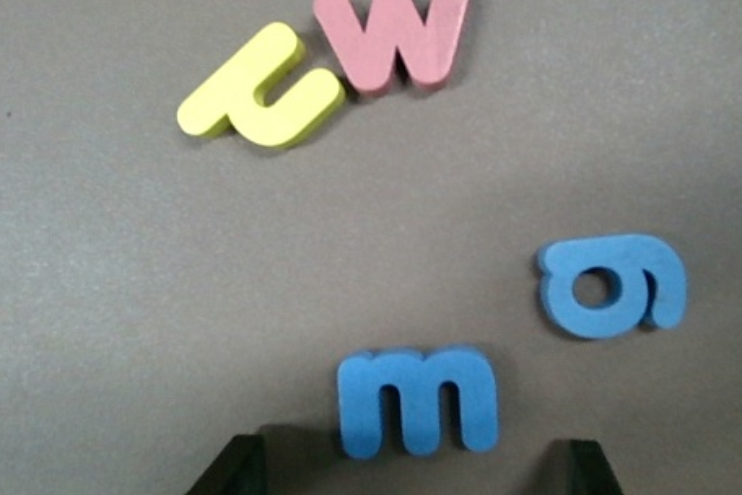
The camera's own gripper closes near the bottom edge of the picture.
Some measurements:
**Question:** Please give the three-axis offset from the jaws to the blue foam letter at [648, 274].
**Answer:** In the tool frame, the blue foam letter at [648, 274] is offset from the fingertips by 56 mm right, 56 mm up and 10 mm back.

